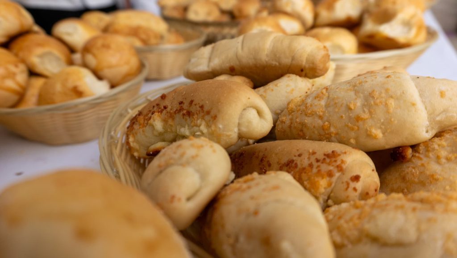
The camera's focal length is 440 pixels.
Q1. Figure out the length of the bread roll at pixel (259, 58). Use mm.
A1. 132

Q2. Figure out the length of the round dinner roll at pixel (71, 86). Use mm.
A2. 74

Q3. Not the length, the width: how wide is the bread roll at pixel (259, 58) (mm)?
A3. 48

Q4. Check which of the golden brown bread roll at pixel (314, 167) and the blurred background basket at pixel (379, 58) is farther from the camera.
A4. blurred background basket

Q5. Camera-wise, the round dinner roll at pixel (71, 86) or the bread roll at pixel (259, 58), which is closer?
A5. bread roll

